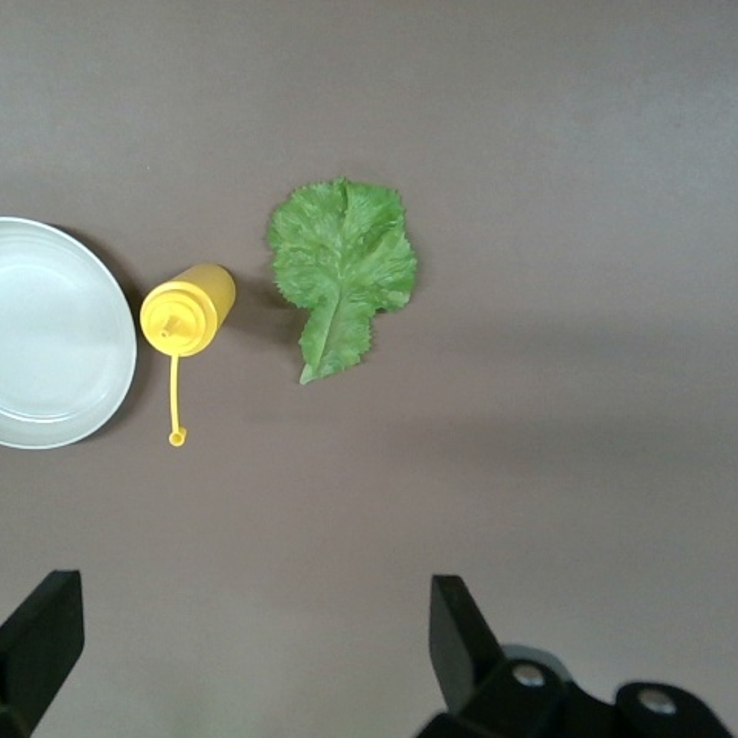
Query: How far off are the gripper fingertips from the leaf? Measure in centimetres.
Result: 35.2
Query: Is the yellow squeeze bottle sitting left or right of the fingertips?
Result: left
Query: Determine, in the wrist camera frame, whether the TCP must shift up or down to point straight at the yellow squeeze bottle.
Result: up
Query: How far does the hand have to reach forward to get level with the yellow squeeze bottle? Measure in centimetres.
Result: 20.3
